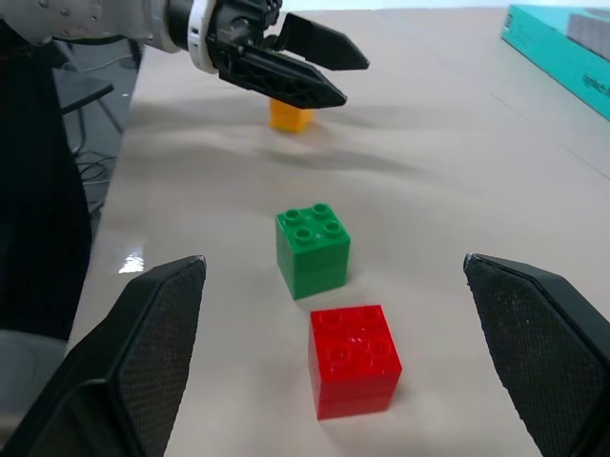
**Question:** Do you see an orange block anywhere?
**Answer:** Yes

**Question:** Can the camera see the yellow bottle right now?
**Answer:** No

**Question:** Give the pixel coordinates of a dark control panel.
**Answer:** Not visible

